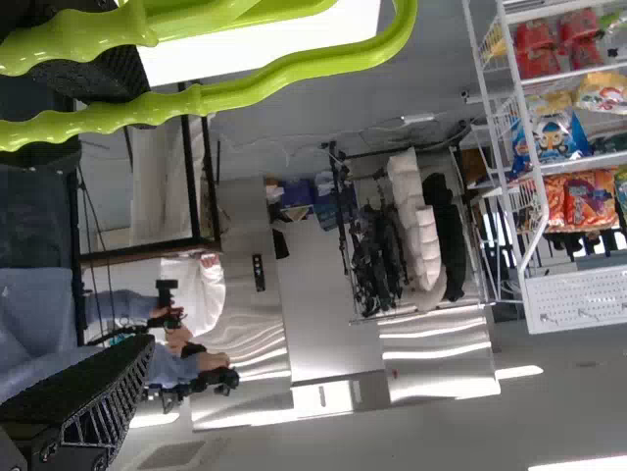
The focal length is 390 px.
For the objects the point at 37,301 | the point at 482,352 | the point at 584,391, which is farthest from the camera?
the point at 584,391

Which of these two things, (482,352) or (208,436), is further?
(208,436)

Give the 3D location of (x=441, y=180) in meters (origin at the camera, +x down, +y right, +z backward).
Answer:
(-0.448, 1.115, -3.332)

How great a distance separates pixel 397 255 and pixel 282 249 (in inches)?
80.57

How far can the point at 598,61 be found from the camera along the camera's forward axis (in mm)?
1277

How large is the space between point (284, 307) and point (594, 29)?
14.053 feet

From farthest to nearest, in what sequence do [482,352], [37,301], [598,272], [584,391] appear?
[584,391]
[482,352]
[598,272]
[37,301]

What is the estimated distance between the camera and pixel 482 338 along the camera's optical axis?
353.5cm

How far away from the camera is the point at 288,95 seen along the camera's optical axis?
2.480 m

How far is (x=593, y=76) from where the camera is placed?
120.2cm

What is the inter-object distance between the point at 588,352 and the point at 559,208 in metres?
5.284

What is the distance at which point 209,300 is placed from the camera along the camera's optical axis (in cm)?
214.7

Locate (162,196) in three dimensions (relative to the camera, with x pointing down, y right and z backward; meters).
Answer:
(-0.203, -0.873, -2.227)

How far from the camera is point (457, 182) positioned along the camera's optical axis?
3792mm

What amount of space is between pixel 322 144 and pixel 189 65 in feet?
8.537

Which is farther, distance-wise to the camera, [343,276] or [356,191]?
[343,276]

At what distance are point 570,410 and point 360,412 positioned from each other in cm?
199.9

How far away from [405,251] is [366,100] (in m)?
1.420

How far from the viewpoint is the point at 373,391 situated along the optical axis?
363.5 centimetres

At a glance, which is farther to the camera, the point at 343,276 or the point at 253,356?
the point at 343,276

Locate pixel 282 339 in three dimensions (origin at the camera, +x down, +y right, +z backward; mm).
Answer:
(1056, -296, -3792)

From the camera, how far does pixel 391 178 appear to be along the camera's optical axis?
127.55 inches

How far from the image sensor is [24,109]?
1.019m
